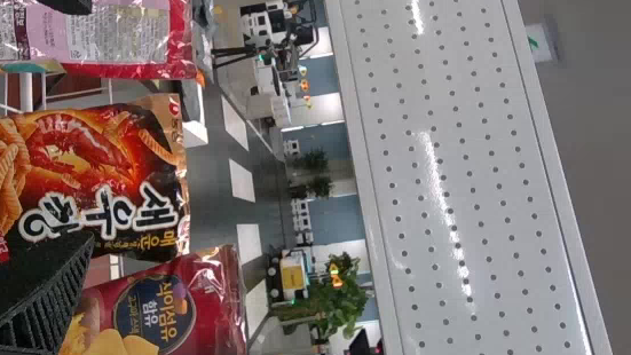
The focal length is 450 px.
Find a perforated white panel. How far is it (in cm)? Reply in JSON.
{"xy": [448, 136], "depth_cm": 42.5}
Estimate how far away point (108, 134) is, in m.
0.396
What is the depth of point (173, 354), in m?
0.379
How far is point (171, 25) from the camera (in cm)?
45.8
